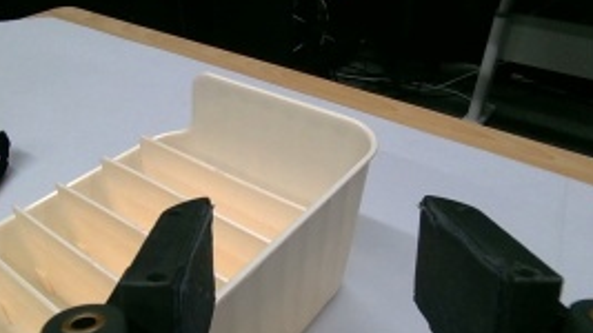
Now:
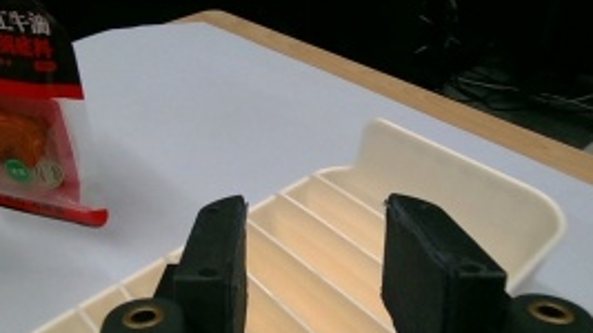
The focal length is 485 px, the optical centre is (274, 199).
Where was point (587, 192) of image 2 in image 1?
[428, 140]
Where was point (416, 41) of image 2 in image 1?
[292, 39]
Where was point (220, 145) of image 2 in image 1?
[64, 132]
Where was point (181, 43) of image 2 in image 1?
[24, 37]
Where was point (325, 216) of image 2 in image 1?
[162, 180]
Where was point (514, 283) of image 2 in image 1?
[323, 200]
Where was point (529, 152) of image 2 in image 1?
[379, 113]
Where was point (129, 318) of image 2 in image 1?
on the gripper
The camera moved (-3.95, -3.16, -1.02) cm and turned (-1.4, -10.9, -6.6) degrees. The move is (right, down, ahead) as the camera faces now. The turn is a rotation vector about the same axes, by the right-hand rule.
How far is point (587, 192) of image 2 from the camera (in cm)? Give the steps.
Same point in image 1: (428, 140)
Lens distortion: small
Corrected for the turn = (428, 140) rotated by (1.4, 10.9, 6.6) degrees = (545, 148)
Disparity in y = 148 − 192 = -44 px
Pixels from centre = 148 − 199 = -51 px
Depth = (focal length × move down − pixels from centre × move ahead) / disparity = (485 × (-3.16) − (-51) × (-1.02)) / (-44) = (-1532.6 − 52.02) / (-44) = -1584.62 / (-44) = 36.0 cm
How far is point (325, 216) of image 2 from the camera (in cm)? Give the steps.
Same point in image 1: (162, 180)
Lens distortion: small
Corrected for the turn = (162, 180) rotated by (1.4, 10.9, 6.6) degrees = (259, 162)
Disparity in x = 259 − 325 = -66 px
Pixels from centre = 259 − 274 = -15 px
Depth = (focal length × move right − pixels from centre × move ahead) / disparity = (485 × (-3.95) − (-15) × (-1.02)) / (-66) = (-1915.75 − 15.3) / (-66) = -1931.05 / (-66) = 29.3 cm
